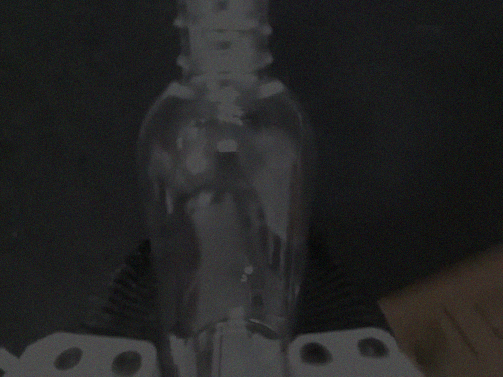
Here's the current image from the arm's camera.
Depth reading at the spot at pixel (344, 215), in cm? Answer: 13.4 cm
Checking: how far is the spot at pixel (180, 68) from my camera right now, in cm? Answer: 10.8 cm
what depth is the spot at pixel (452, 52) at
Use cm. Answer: 10.7 cm
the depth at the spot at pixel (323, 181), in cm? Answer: 12.6 cm
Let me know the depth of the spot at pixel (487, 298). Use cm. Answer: 12.6 cm
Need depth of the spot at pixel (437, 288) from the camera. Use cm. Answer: 13.9 cm
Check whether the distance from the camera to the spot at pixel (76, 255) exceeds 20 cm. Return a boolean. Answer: false
